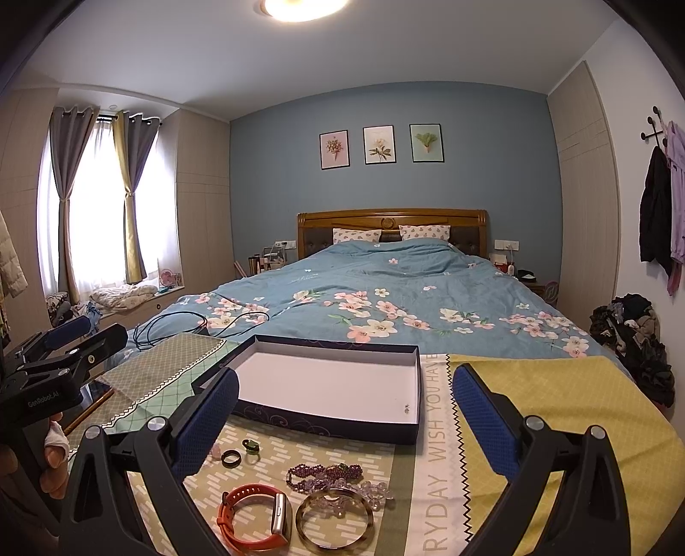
Measured from the camera, point (329,251) is 2.15 m away.
Along the camera's viewing axis, point (492,239) is 2.12 m out.
The camera is separated from point (518,385) by 0.31 m.
Looking through the camera, point (451,210) is about 2.11 m away.
Seen from the camera, of point (174,279) and point (236,300) the further one is point (174,279).
From where the picture was taken, point (342,194) is about 2.43 m away.
